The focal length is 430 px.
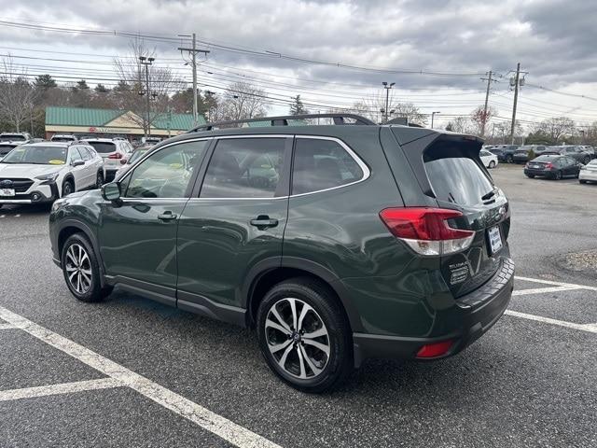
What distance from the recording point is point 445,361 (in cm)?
345

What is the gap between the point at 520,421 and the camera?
268 cm

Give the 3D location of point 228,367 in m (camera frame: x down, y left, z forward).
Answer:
(1.09, 0.54, 3.31)

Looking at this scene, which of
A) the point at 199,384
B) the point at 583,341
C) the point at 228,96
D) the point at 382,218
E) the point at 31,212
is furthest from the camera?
the point at 228,96

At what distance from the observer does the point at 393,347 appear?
8.56 feet

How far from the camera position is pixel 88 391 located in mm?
2949

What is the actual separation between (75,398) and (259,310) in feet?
4.38

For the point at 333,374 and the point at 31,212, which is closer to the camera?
the point at 333,374

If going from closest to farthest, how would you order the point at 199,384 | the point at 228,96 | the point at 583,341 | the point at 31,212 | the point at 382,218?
the point at 382,218
the point at 199,384
the point at 583,341
the point at 31,212
the point at 228,96

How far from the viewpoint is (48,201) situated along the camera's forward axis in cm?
985

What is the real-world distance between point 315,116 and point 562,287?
13.5 ft

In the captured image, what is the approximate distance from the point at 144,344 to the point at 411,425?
2.24m

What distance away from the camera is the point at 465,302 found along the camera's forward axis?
2596 millimetres

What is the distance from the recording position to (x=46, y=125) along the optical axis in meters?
56.5

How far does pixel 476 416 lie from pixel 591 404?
83 cm

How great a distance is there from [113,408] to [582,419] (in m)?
2.94

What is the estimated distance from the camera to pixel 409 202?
2.52 metres

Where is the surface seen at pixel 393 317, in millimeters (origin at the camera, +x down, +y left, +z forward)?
(552, -558, 2561)

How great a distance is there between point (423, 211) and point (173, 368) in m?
2.17

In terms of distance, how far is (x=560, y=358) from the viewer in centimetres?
348

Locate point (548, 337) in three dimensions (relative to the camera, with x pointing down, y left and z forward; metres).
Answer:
(1.01, -2.22, 3.88)

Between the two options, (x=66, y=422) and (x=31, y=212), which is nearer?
(x=66, y=422)

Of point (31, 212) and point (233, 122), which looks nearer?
point (233, 122)
